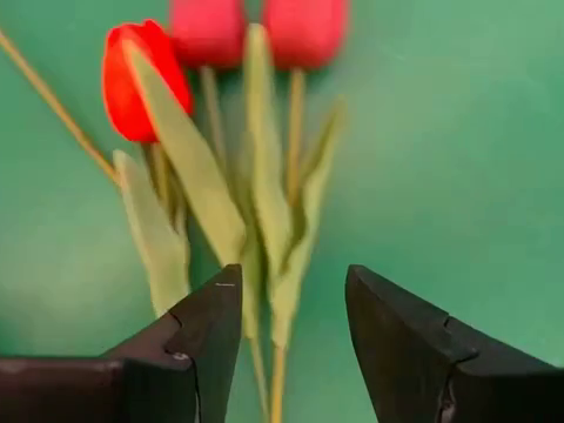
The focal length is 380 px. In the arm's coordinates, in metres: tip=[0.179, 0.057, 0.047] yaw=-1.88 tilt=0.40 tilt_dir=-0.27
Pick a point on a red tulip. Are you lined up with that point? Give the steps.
Red tulip: at (125, 109)
Where the gripper would land: (274, 268)
Gap right in the picture ≈ -0.059 m
Gap up in the picture ≈ 0.063 m
Picture right, in the arm's axes = (cos(yaw), sin(yaw)) = (cos(-1.88), sin(-1.88)) = (-0.304, -0.953)
Picture up, in the arm's axes = (-sin(yaw), cos(yaw)) = (0.953, -0.304)
Move = gap right * picture right + gap up * picture up = -0.059 * (-0.304, -0.953) + 0.063 * (0.953, -0.304) = (0.078, 0.037) m
Target = tip + move = (0.179, 0.057) + (0.078, 0.037) = (0.257, 0.094) m
Length of the move = sqrt(0.078^2 + 0.037^2) = 0.086 m
Lined up (within 0.02 m)? 0.086 >= 0.02, so no
